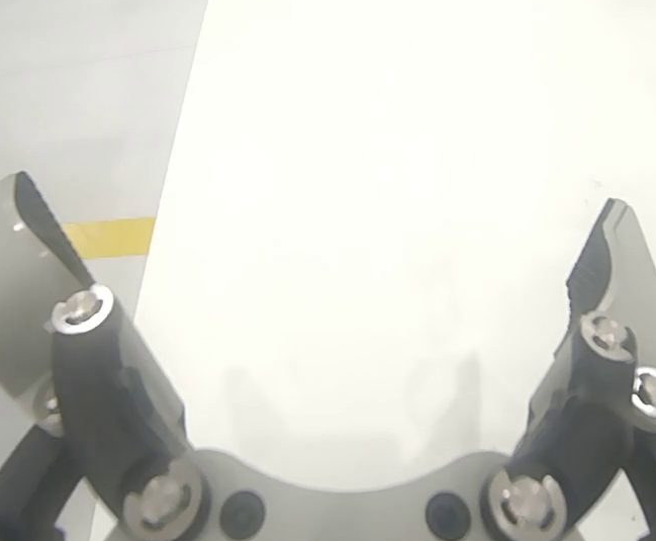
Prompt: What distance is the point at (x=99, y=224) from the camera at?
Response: Around 123.7 centimeters.

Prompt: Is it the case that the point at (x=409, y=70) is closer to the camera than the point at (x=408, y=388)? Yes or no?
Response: No.

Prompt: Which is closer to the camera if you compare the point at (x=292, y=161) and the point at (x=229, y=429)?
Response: The point at (x=229, y=429).

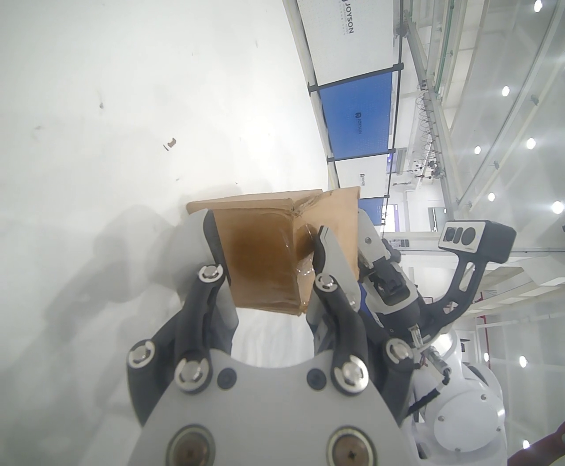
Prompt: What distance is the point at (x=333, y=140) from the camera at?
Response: Around 361.0 centimeters.

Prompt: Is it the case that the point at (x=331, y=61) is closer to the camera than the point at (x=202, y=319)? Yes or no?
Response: No.

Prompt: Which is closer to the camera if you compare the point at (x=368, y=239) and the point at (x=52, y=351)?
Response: The point at (x=52, y=351).

